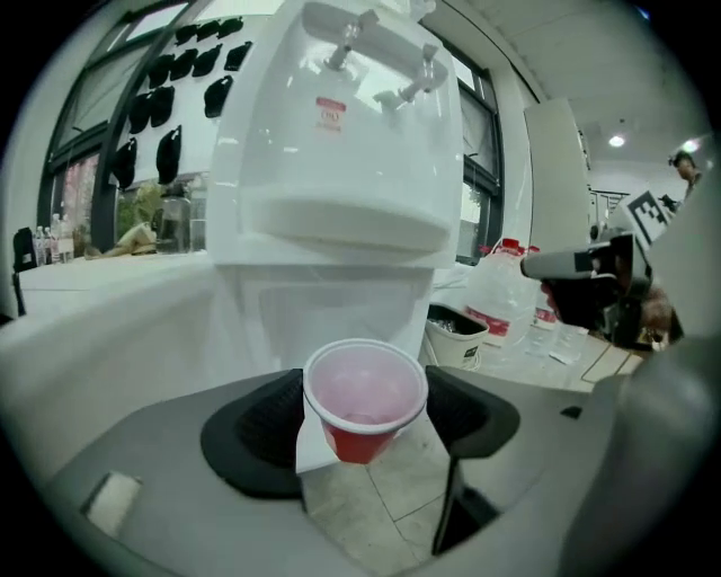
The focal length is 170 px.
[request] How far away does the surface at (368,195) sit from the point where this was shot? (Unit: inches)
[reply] 7.1 inches
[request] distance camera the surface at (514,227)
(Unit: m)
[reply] 1.045 meters
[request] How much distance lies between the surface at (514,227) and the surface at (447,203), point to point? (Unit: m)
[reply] 1.411 meters
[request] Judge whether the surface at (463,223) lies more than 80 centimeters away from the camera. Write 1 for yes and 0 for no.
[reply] 1
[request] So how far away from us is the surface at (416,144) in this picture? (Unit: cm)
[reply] 19.1 centimeters
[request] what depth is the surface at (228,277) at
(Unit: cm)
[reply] 13.0 centimeters
